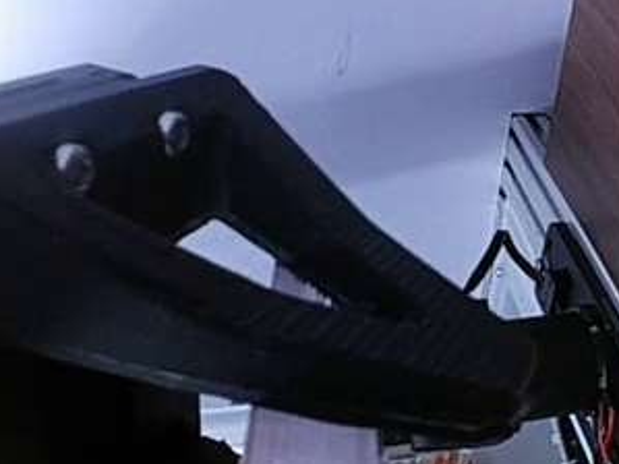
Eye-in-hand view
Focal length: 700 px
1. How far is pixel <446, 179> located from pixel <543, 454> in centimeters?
24.3 cm
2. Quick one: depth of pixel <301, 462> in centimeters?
7.6 cm
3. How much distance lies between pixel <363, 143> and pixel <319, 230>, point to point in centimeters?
46.6 cm
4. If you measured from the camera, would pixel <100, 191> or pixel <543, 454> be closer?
pixel <100, 191>
